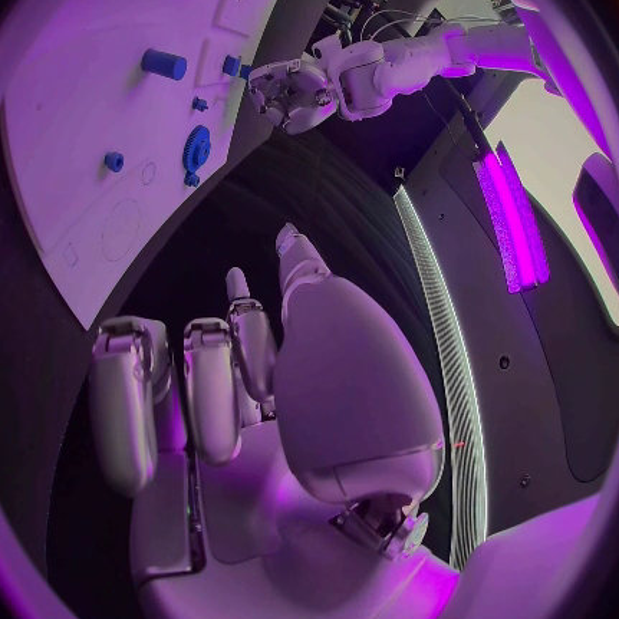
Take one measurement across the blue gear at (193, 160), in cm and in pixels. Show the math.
True size: about 7.5 cm
Edge pixels: (186, 182), (205, 126)
Size in pixels = sqrt((205 - 186)^2 + (182 - 126)^2) = 59 px
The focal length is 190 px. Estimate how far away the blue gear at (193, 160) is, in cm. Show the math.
Distance from the camera = focal length * true size / size in pixels = 190 * 7.5 / 59 = 24.2 cm
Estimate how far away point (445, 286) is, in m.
1.45
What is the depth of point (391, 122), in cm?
213.0
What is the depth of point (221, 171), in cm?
40.5
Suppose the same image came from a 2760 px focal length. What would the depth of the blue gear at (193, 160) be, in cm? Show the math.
Distance from the camera = focal length * true size / size in pixels = 2760 * 7.5 / 59 = 350.8 cm
